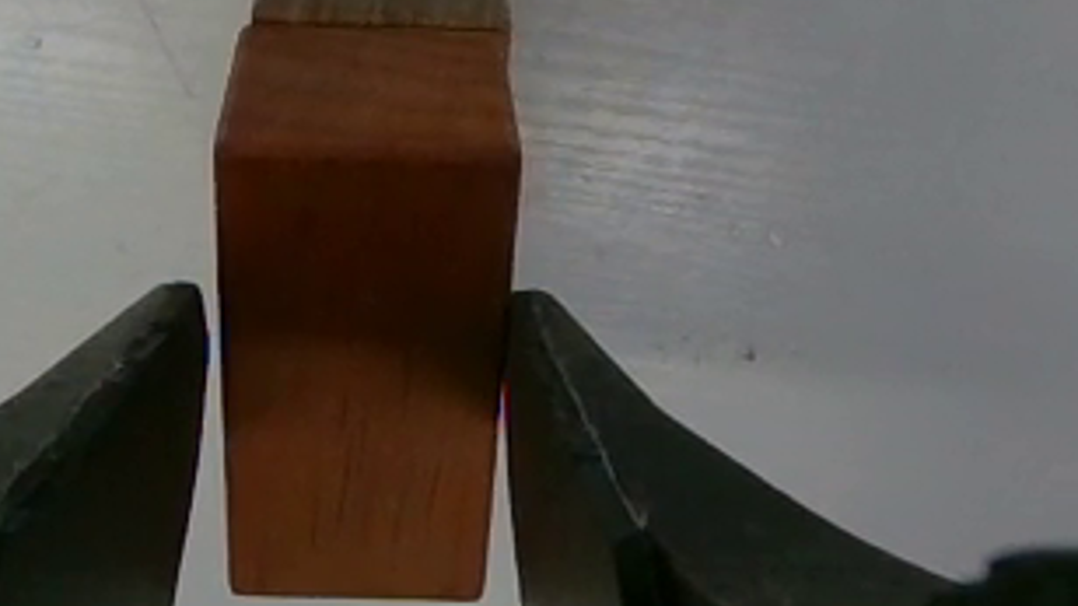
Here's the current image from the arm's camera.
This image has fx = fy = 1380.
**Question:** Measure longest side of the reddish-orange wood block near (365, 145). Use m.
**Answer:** Probably 0.064 metres.

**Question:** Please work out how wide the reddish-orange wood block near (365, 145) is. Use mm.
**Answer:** Somewhere near 28 millimetres.

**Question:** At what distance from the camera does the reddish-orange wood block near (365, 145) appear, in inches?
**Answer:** It's roughly 5.2 inches from the lens.

